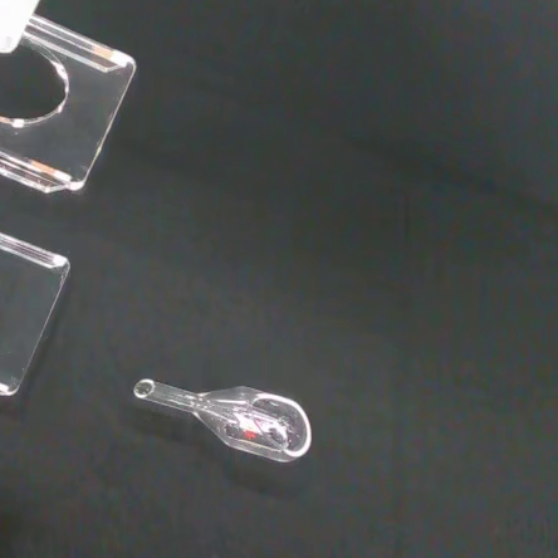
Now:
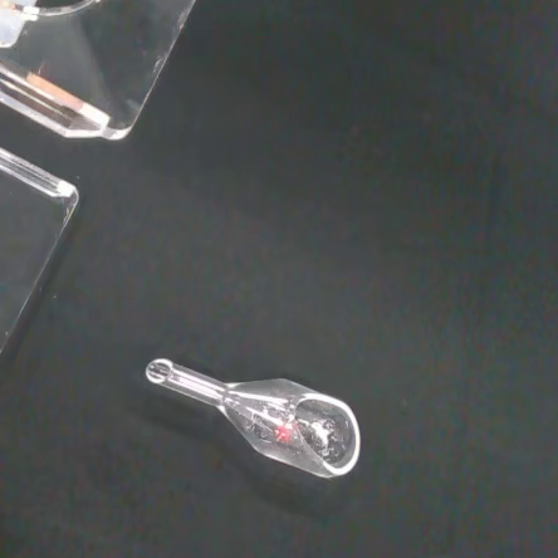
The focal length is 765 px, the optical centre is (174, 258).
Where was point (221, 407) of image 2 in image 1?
[195, 413]
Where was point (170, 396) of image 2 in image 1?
[155, 409]
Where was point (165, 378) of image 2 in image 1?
[148, 394]
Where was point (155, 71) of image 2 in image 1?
[96, 148]
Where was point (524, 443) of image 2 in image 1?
[452, 428]
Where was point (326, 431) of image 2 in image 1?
[283, 427]
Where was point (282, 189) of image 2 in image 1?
[230, 247]
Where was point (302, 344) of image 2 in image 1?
[257, 363]
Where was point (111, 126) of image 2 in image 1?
[72, 181]
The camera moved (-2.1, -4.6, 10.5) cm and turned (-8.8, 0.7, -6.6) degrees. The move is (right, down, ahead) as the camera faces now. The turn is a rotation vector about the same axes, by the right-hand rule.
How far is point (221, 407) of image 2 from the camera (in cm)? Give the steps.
In image 1: (195, 413)
Lens distortion: small
Without the rotation = (195, 413) rotated by (8.8, -0.7, 6.6) degrees = (174, 295)
Parallax in y = 295 − 407 = -112 px
Pixels from centre = 295 − 258 = 37 px
Depth = (focal length × move down − pixels from centre × move ahead) / parallax = (765 × (-4.6) − 37 × 10.5) / (-112) = (-3519 − 388.5) / (-112) = -3907.5 / (-112) = 34.9 cm
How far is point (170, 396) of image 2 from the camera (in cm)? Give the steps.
In image 1: (155, 409)
Lens distortion: small
Without the rotation = (155, 409) rotated by (8.8, -0.7, 6.6) degrees = (136, 286)
Parallax in y = 286 − 396 = -110 px
Pixels from centre = 286 − 258 = 28 px
Depth = (focal length × move down − pixels from centre × move ahead) / parallax = (765 × (-4.6) − 28 × 10.5) / (-110) = (-3519 − 294) / (-110) = -3813 / (-110) = 34.7 cm
